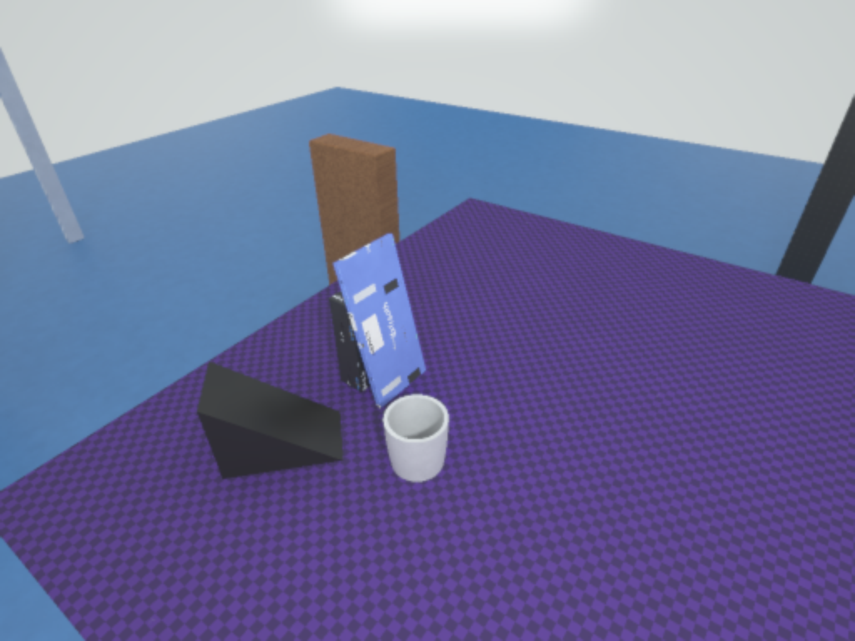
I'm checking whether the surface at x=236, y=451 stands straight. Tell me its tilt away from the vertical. 0 deg
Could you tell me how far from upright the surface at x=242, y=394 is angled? 52 deg
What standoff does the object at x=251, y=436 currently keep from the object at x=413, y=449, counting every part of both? 47 millimeters
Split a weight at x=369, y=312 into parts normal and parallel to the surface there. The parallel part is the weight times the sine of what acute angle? 76 deg
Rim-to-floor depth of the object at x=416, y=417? 52 millimeters
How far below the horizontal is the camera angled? 36 deg
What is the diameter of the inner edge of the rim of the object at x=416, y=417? 52 millimeters
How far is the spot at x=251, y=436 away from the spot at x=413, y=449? 148 millimeters
